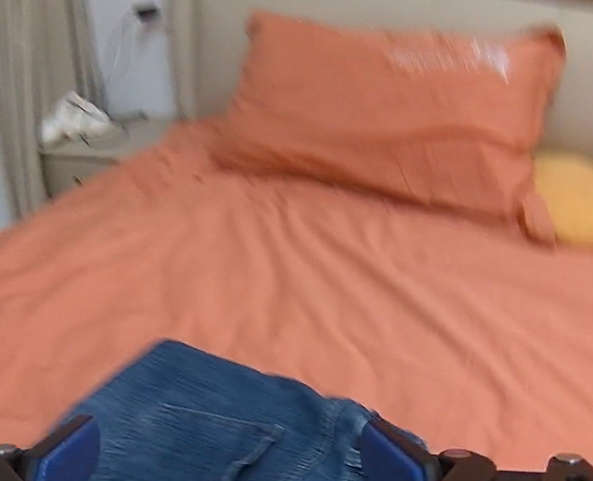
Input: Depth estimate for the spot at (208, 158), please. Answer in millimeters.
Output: 1091 mm
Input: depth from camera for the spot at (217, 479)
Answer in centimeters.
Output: 35.6 cm
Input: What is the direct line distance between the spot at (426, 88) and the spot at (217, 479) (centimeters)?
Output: 71.6 cm
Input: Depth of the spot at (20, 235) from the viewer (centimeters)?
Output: 80.7 cm
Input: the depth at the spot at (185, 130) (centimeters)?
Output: 124.7 cm
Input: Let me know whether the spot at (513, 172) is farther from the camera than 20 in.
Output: Yes
